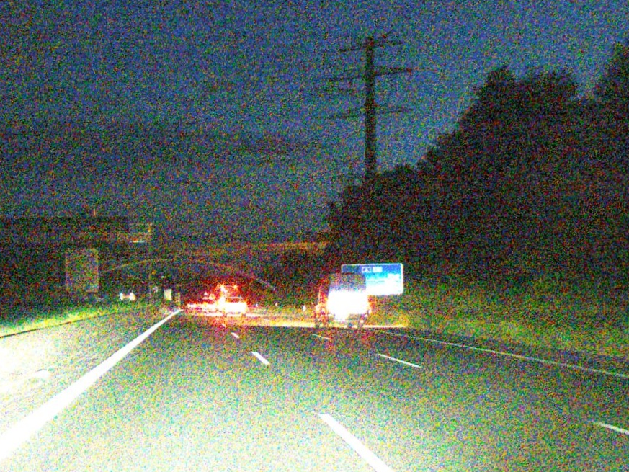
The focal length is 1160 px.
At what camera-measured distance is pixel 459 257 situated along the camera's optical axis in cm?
7742

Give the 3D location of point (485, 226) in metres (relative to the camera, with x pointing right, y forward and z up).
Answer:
(11.20, 77.71, 0.57)

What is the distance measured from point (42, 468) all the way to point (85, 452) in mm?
1162

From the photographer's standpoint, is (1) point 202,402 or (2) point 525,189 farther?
(2) point 525,189

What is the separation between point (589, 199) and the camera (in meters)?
61.8

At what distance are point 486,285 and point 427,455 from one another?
193 ft

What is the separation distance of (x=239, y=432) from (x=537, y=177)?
62338 mm

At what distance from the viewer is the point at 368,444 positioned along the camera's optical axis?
40.1ft

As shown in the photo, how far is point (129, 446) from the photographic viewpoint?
38.1 ft

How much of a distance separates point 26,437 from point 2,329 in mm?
7606

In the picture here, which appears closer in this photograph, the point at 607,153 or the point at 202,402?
the point at 202,402

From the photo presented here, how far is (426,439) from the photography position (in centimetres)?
1279

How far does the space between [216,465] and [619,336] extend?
26515 mm

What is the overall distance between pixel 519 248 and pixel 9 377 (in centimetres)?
4271

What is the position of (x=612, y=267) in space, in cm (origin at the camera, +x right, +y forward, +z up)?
(1178, 4741, -122)

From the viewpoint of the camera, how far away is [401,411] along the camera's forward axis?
52.2ft

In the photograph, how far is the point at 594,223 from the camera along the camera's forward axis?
54.1 meters

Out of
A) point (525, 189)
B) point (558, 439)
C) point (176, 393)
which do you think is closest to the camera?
point (558, 439)

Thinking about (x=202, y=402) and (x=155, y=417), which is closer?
(x=155, y=417)

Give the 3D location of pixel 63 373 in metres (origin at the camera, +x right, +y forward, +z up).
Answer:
(-4.94, 22.56, -2.58)

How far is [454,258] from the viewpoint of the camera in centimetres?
7756

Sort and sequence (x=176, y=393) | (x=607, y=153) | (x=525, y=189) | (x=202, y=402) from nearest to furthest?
1. (x=202, y=402)
2. (x=176, y=393)
3. (x=607, y=153)
4. (x=525, y=189)

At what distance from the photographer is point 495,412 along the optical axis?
1593cm
